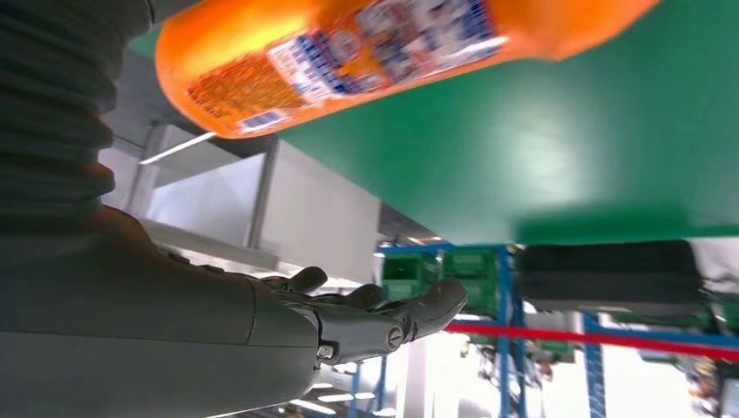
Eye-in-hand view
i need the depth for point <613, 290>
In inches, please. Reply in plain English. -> Point <613, 290> has a depth from the camera of 20.9 inches.
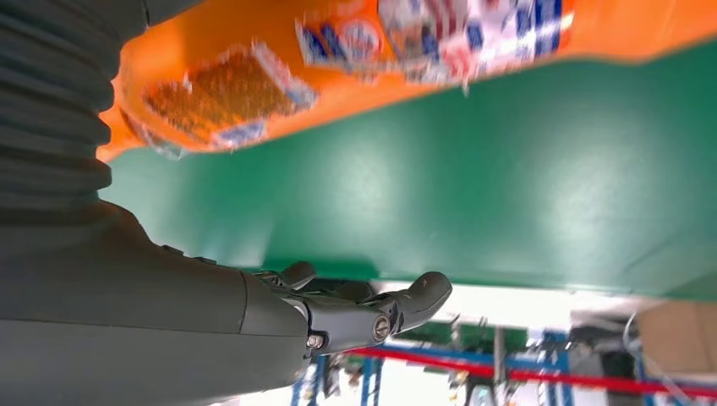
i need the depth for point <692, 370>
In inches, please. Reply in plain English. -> Point <692, 370> has a depth from the camera of 20.9 inches.
